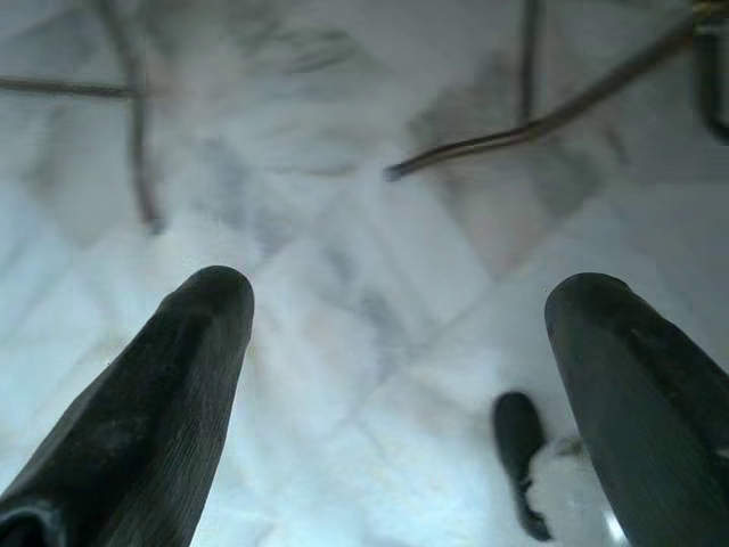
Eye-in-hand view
Q1. the depth at the surface at (1, 347) in cm? Roughly is fine.
A1. 83 cm

Q2. The surface at (353, 186) is how far from the camera in cm? Roughly is fine.
A2. 82 cm

Q3. Distance from the surface at (440, 482) to the surface at (1, 347) in cm? Roughly is fine.
A3. 80 cm

Q4. The surface at (218, 458) is how far from the camera in cm? Roughly is fine.
A4. 9 cm

Q5. From where this photo was taken, how far away is the surface at (440, 482) in cm? Roughly is fine.
A5. 65 cm

